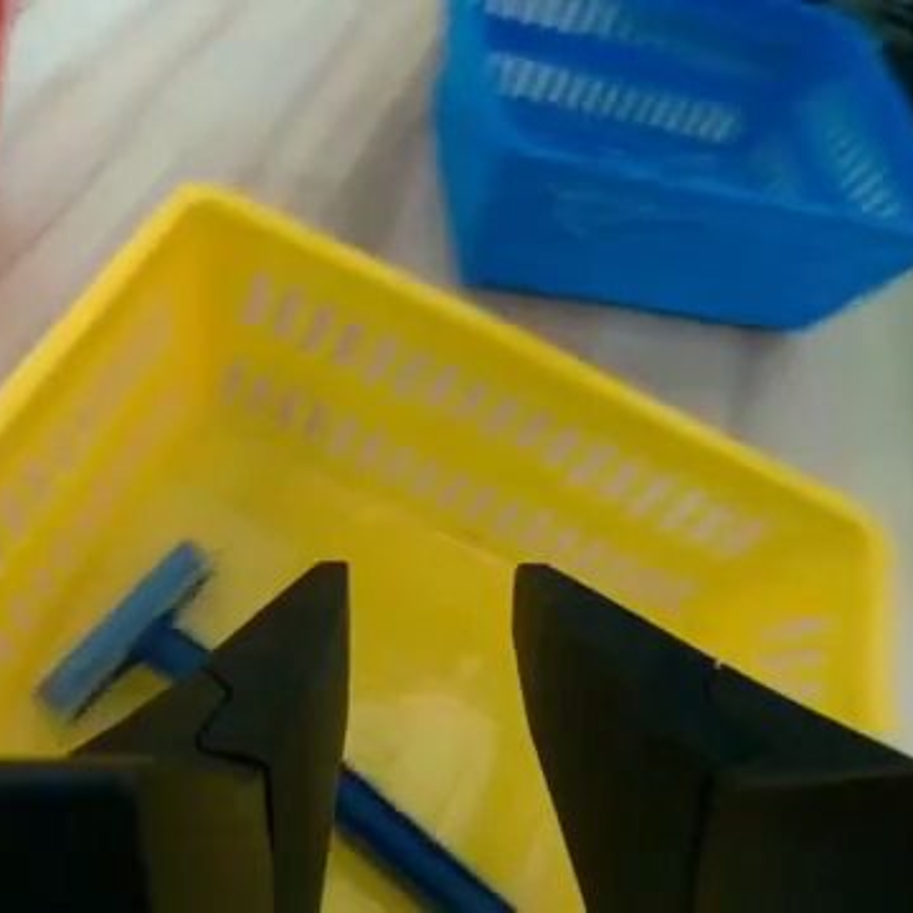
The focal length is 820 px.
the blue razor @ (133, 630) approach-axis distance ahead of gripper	4 centimetres.
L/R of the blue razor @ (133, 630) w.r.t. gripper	Left.
